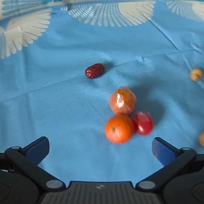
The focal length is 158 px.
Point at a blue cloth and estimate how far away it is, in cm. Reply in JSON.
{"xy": [42, 90], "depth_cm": 24.0}
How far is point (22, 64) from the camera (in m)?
0.265
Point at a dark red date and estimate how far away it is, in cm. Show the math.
Pixel: (94, 71)
Endpoints: (85, 75), (104, 66)
Size in the image = sqrt((104 - 85)^2 + (75 - 66)^2) = 21 px
Real size ≈ 3.4 cm
Depth = focal length * real size / size in the image = 158 * 3.4 / 21 = 25.6 cm
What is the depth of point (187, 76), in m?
0.269
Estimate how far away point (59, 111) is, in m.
0.223
